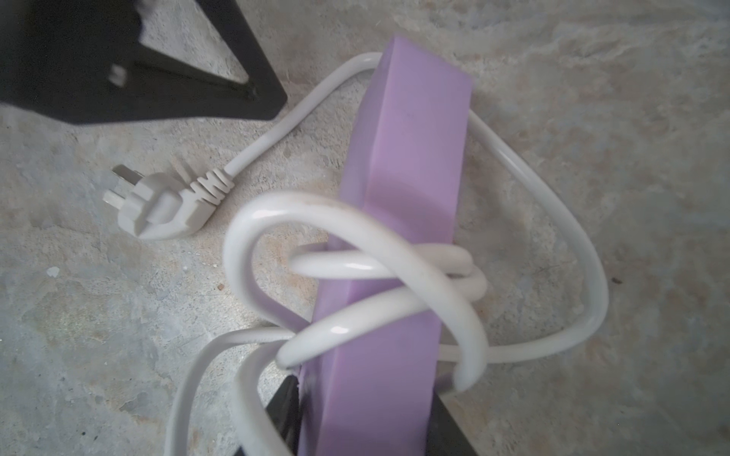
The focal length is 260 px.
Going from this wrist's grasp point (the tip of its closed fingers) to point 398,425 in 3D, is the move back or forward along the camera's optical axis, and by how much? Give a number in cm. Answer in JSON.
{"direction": "back", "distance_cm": 2.8}

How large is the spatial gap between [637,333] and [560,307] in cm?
3.4

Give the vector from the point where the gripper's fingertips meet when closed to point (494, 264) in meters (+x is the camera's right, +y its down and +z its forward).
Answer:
(0.072, -0.040, 0.037)

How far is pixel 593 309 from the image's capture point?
121 millimetres

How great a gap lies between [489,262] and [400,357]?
87 mm

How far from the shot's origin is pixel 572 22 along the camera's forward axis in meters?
0.143

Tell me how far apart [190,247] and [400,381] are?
147mm

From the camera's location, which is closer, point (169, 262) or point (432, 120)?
point (432, 120)

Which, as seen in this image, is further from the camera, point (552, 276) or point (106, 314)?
point (106, 314)

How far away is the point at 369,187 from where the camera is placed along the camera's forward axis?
7.6 cm

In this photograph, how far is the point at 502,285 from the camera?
5.14 inches

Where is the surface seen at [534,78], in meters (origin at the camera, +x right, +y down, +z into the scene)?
(0.100, -0.085, 0.142)

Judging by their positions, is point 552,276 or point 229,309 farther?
point 229,309

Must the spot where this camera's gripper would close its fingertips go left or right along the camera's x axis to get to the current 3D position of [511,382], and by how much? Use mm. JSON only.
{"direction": "right", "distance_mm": 76}

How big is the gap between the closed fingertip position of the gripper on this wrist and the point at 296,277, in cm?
6.8

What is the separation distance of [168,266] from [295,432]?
13.5 cm

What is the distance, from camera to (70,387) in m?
0.158

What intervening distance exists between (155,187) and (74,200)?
81 millimetres

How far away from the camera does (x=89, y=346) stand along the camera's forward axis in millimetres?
159

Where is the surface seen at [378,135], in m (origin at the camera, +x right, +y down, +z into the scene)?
(0.007, -0.031, 0.080)

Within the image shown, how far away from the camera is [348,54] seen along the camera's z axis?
16.0 centimetres

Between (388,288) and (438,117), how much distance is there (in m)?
0.056

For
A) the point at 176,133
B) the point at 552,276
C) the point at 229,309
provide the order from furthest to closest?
1. the point at 176,133
2. the point at 229,309
3. the point at 552,276

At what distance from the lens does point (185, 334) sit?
0.151 meters

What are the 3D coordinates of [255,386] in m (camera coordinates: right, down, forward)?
(-0.027, 0.036, 0.069)

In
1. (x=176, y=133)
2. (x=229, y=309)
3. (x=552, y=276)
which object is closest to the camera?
(x=552, y=276)

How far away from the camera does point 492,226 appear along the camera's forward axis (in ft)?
0.442
